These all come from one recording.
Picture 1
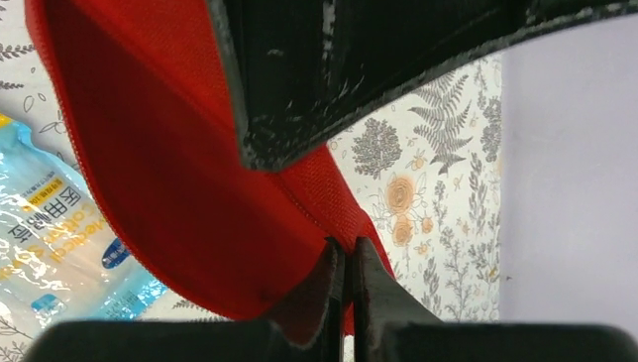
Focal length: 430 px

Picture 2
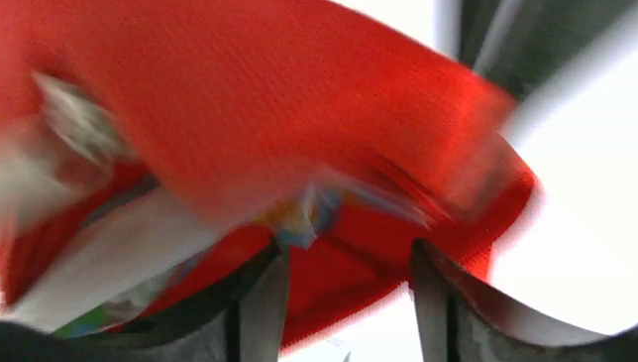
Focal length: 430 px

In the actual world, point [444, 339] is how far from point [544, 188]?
About 44.5 cm
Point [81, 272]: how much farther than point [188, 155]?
About 3.9 cm
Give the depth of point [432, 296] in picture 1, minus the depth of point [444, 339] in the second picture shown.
40.3 cm
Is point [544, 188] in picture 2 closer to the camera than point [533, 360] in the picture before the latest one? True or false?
False
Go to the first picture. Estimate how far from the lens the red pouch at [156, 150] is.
About 14.0 cm
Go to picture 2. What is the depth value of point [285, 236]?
About 15.0 cm
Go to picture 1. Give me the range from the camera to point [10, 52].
About 26.4 cm
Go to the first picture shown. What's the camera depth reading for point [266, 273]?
About 14.9 cm
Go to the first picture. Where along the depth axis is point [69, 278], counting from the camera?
About 28.5 cm
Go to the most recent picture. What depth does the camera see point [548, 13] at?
About 7.0 cm
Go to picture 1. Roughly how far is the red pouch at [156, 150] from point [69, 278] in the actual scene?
About 19.5 cm
